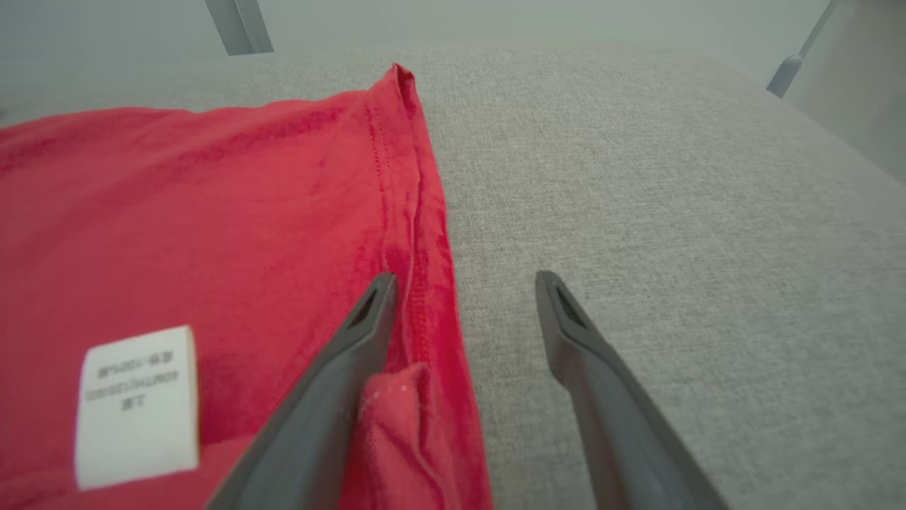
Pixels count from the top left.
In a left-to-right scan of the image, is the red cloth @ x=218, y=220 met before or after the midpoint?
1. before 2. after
1.
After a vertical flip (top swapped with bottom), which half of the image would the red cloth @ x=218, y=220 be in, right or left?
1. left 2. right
1.
